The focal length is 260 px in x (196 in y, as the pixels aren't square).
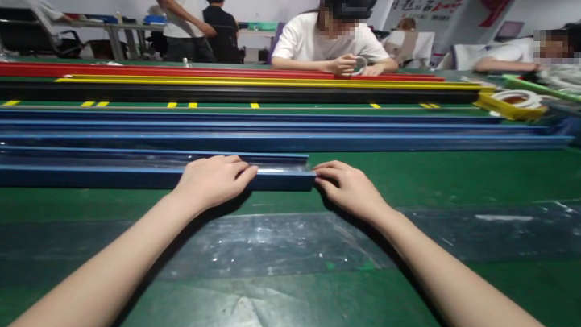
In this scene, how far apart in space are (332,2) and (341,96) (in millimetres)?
528

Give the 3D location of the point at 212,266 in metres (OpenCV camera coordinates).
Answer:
(-0.083, 0.140, 0.294)

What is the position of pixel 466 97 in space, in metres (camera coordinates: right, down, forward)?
(0.676, -0.345, 1.017)

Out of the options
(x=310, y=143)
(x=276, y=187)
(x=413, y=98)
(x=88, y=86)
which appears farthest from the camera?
(x=413, y=98)

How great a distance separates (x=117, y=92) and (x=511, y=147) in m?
1.015

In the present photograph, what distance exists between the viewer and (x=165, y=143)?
16.48 inches

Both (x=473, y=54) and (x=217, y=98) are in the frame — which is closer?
(x=217, y=98)

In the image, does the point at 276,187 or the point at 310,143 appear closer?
the point at 276,187

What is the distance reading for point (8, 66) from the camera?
72.9 centimetres

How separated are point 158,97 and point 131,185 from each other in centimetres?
43.6

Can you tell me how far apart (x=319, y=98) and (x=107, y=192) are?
645 mm

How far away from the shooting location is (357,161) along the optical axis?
0.517 m

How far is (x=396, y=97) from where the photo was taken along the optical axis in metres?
0.885

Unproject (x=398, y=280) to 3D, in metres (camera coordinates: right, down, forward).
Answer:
(0.110, 0.157, 0.319)

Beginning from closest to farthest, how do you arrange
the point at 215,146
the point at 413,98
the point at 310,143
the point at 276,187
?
1. the point at 276,187
2. the point at 215,146
3. the point at 310,143
4. the point at 413,98

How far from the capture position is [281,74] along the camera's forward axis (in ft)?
2.899

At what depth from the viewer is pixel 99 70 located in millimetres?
735

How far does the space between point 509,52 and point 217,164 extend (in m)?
2.089

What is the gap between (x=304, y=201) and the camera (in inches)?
15.56

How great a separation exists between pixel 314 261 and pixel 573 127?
807mm

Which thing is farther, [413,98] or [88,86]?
[413,98]

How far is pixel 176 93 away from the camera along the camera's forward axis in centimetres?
68.7

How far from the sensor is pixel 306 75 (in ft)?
2.949
